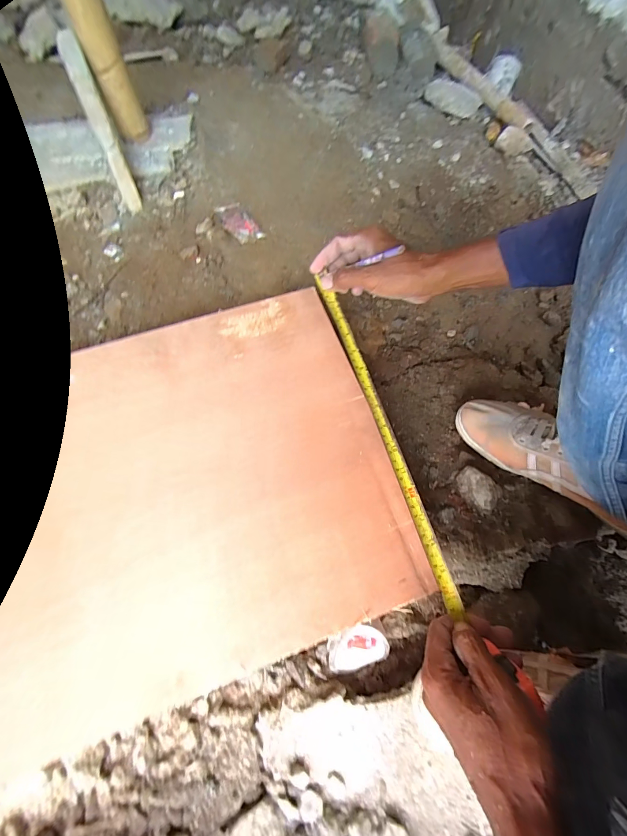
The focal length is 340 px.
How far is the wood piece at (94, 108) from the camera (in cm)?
61.9
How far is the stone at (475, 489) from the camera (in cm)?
43.8
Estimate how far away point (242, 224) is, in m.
0.698
